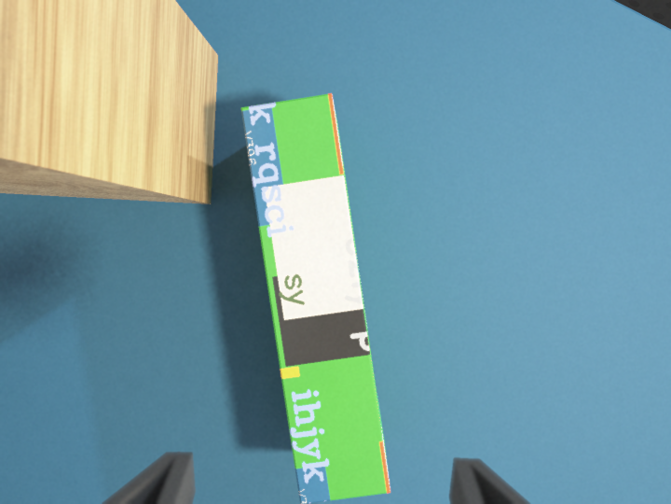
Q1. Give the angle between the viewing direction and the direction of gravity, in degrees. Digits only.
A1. 3

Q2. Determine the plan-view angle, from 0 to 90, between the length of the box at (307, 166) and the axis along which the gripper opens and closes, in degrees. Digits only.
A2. 80

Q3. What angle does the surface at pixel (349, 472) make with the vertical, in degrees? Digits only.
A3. 90

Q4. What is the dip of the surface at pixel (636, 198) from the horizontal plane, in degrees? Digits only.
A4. 0

